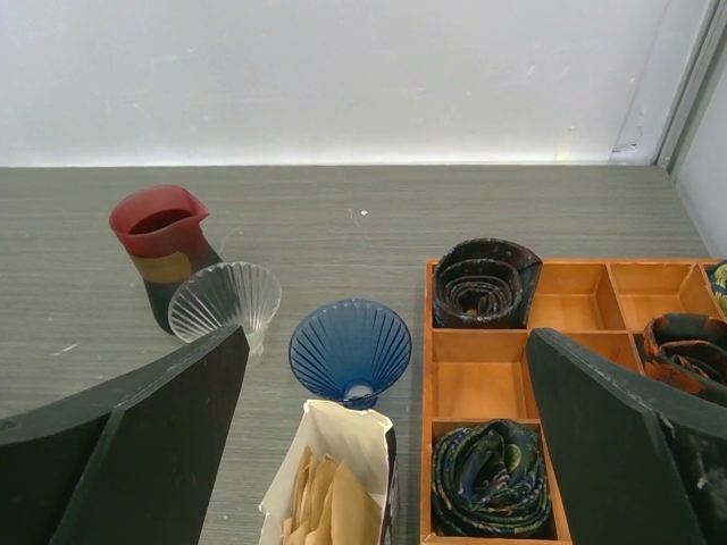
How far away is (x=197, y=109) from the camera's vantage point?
0.698m

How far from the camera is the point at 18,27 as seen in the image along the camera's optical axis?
2.130ft

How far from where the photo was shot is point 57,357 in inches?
19.97

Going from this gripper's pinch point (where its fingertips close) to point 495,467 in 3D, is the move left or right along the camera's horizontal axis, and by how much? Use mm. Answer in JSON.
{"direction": "right", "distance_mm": 81}

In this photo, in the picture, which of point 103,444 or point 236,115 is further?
point 236,115

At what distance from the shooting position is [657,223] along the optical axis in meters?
0.559

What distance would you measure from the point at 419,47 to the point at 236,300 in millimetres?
379

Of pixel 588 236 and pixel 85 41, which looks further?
pixel 85 41

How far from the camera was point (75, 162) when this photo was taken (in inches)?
30.96

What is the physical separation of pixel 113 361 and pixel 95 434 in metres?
0.468

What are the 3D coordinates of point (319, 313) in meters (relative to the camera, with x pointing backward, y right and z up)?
(-0.409, -0.035, -0.034)

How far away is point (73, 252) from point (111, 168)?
18.8 cm

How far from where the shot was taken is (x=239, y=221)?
2.076 ft

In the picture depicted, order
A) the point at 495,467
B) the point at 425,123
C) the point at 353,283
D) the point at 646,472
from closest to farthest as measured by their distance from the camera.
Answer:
1. the point at 646,472
2. the point at 495,467
3. the point at 353,283
4. the point at 425,123

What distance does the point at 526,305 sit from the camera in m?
0.411

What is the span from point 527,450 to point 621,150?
50.6 centimetres

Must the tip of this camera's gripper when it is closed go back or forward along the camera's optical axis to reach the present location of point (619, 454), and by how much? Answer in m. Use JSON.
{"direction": "back", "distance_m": 0.061}

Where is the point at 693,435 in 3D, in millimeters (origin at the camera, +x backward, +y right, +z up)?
(-67, 47, -23)

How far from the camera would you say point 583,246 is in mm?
543

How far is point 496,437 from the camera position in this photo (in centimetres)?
32.2

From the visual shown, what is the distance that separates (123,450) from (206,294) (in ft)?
1.268

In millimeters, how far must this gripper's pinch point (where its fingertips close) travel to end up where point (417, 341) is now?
331

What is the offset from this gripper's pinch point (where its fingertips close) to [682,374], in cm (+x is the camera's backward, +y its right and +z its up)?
(-18.4, 22.1, -5.2)

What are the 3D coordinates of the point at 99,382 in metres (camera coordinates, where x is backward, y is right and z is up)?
(-0.479, -0.251, -0.105)

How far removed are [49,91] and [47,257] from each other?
25.2 cm

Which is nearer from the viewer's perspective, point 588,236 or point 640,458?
point 640,458

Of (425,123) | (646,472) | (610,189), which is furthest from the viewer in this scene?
(425,123)
